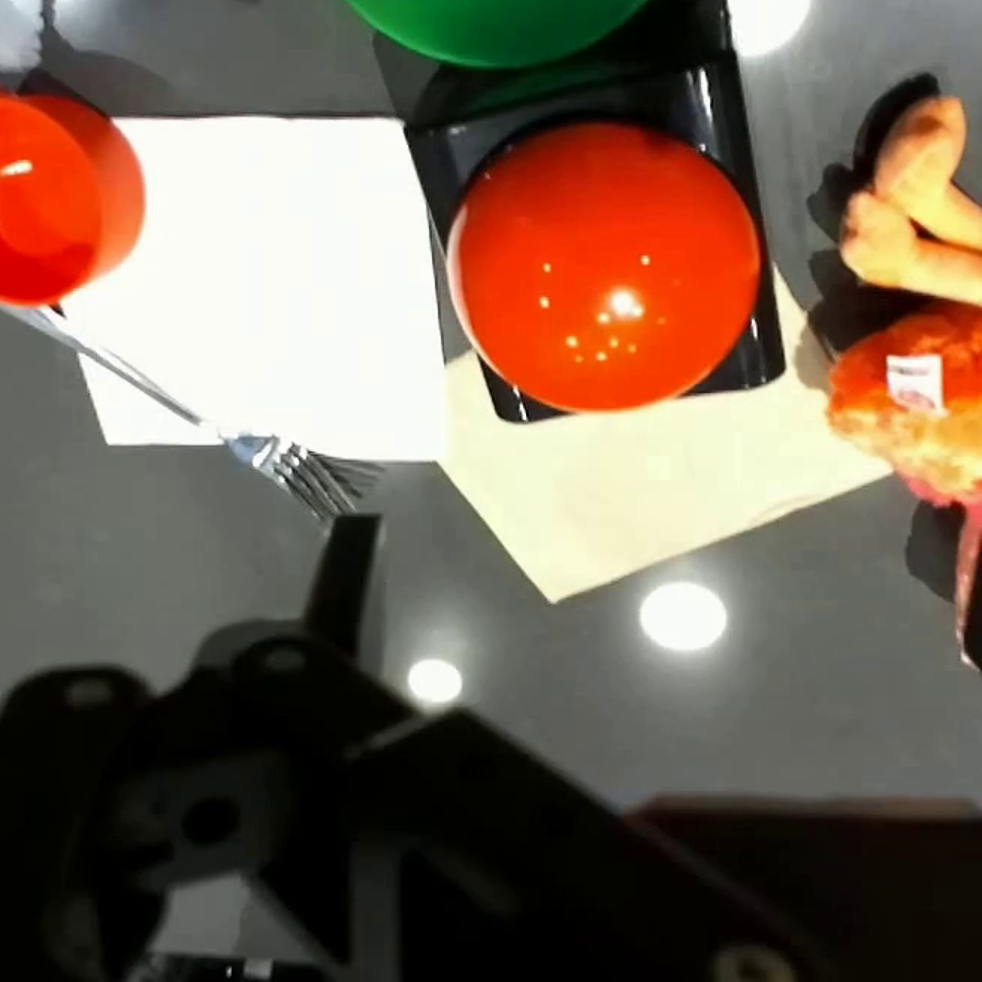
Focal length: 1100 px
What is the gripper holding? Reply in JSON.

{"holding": null}

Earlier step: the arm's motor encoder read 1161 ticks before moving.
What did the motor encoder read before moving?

The motor encoder read 1161 ticks before moving.

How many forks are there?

One

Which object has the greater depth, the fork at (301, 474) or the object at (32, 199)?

the fork

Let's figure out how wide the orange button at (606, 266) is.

89 mm

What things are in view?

Dome buttons, a red cup, a fork, paper sheets and an orange fuzzy toy

